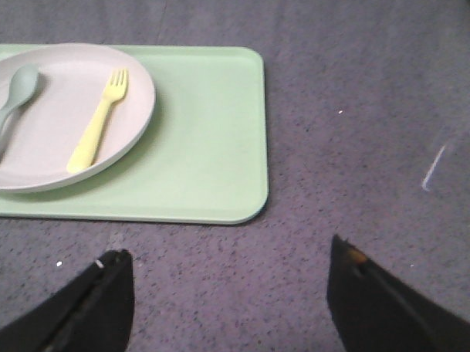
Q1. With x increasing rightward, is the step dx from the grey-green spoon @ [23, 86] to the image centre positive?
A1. Yes.

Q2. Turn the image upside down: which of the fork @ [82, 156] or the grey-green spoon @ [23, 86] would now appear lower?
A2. The grey-green spoon.

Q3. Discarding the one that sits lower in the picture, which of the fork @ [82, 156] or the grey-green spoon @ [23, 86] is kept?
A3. The grey-green spoon.

